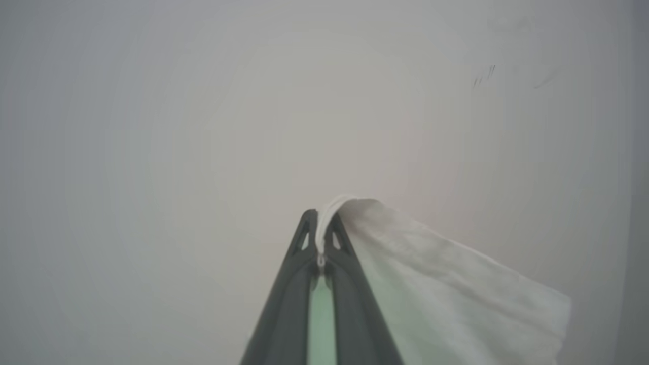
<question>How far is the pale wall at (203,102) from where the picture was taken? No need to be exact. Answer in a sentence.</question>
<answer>I'd estimate 34 cm.</answer>
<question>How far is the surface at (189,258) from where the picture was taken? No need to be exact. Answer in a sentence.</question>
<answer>I'd estimate 37 cm.</answer>
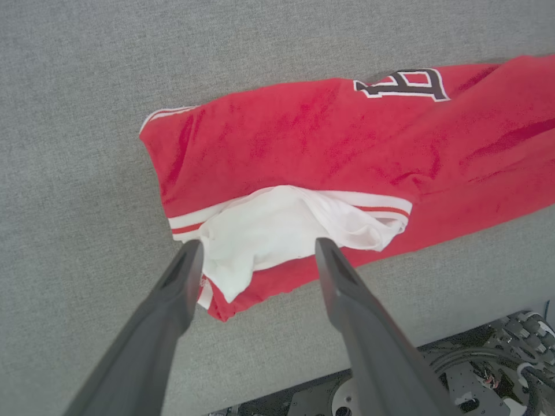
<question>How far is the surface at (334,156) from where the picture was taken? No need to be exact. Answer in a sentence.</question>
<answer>I'd estimate 19 cm.</answer>
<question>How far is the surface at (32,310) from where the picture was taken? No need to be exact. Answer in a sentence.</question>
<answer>I'd estimate 19 cm.</answer>
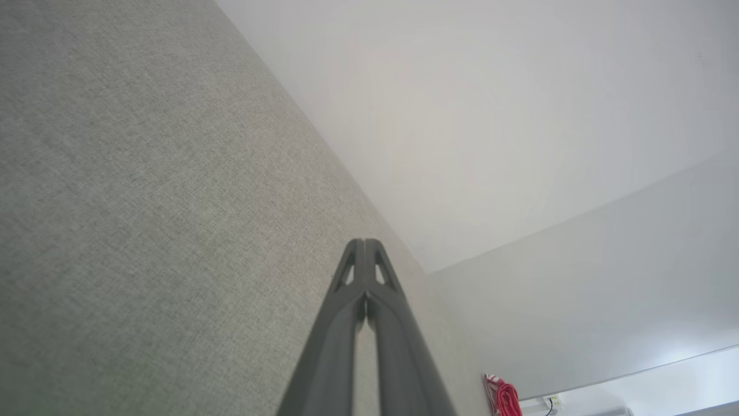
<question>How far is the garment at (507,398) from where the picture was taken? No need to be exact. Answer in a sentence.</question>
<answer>I'd estimate 48 cm.</answer>
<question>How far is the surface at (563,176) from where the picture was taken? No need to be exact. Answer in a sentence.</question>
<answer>I'd estimate 62 cm.</answer>
